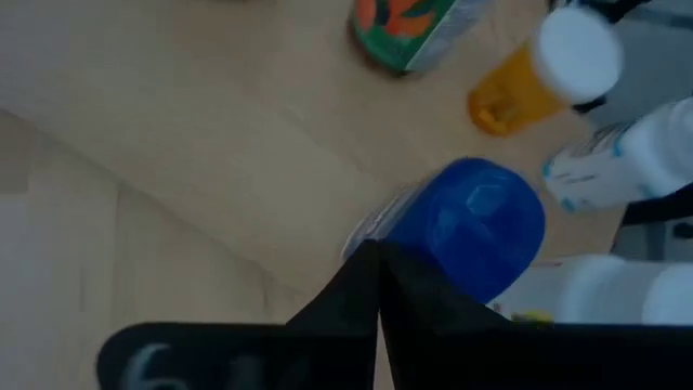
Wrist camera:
If I'm looking through this camera, how far away is the spot at x=314, y=229, in mm?
That's 183 millimeters.
how far away is the spot at x=271, y=210 from the spot at x=314, y=229
(in mm)
Best guess: 24 millimeters.
What is the distance between the spot at x=601, y=131 and the spot at x=326, y=192, measured point to point, in mm?
The distance is about 155 millimeters.
If I drew a straight line from the spot at x=574, y=23 to the spot at x=559, y=122, how long would it be, in mm?
It comes to 92 millimeters.
Estimate depth: the spot at x=271, y=210. (in mm)
Around 180 millimeters.
Please report the distance between the lens and the spot at x=601, y=131. (in mm)
I'd estimate 192 millimeters.
From where this photo was taken, how far away is the spot at x=559, y=122, in mm?
It's 233 millimeters away.
The spot at x=574, y=23 or the spot at x=164, y=25, which one's closer?
The spot at x=574, y=23 is in front.
